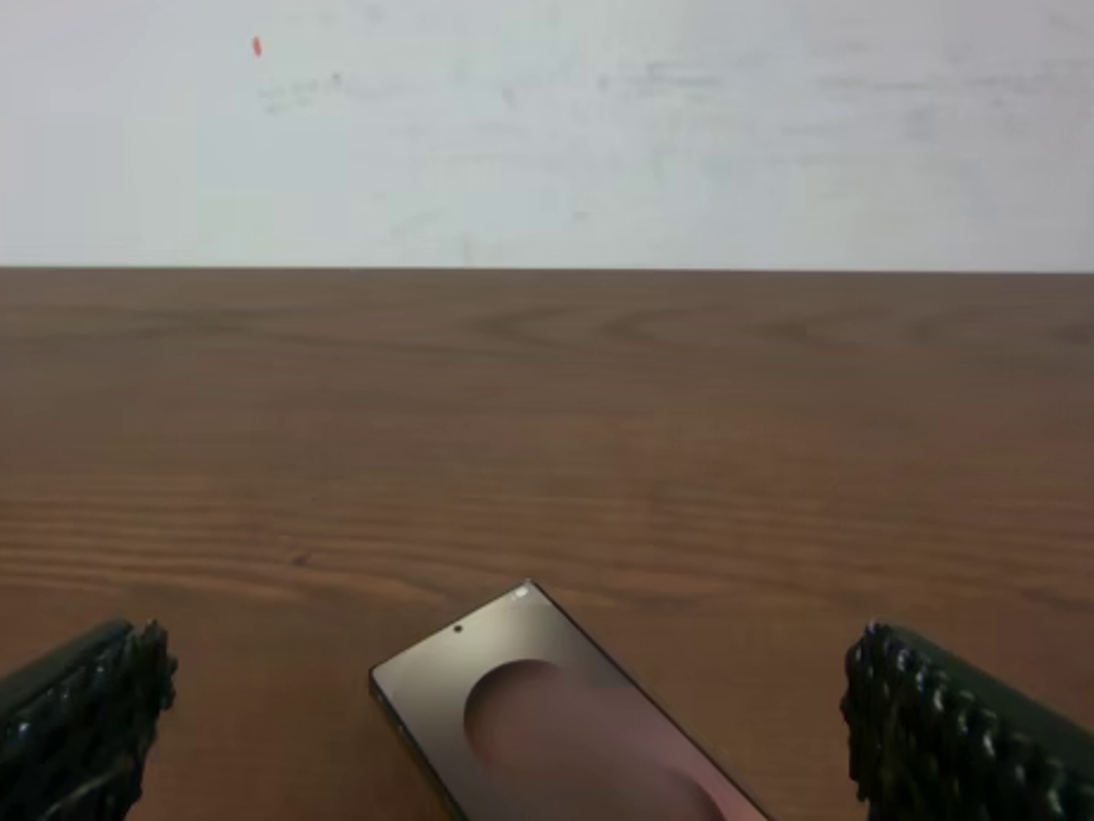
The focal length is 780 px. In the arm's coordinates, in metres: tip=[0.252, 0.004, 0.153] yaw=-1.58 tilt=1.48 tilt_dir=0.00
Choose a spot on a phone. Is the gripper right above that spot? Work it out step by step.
Phone: at (541, 738)
Going straight down, the gripper lands: below the picture
Error right in the picture ≈ 0.010 m
Error up in the picture ≈ 0.097 m
Picture right, in the arm's axes = (cos(yaw), sin(yaw)) = (cos(-1.58), sin(-1.58)) = (-0.009, -1.000)
Picture up, in the arm's axes = (-sin(yaw), cos(yaw)) = (1.000, -0.009)
Move = error right * picture right + error up * picture up = 0.010 * (-0.009, -1.000) + 0.097 * (1.000, -0.009) = (0.097, -0.011) m
Target = tip + move = (0.252, 0.004) + (0.097, -0.011) = (0.349, -0.007) m
Length of the move = sqrt(0.097^2 + (-0.011)^2) = 0.098 m
Lined up (within 0.02 m)? 0.098 >= 0.02, so no
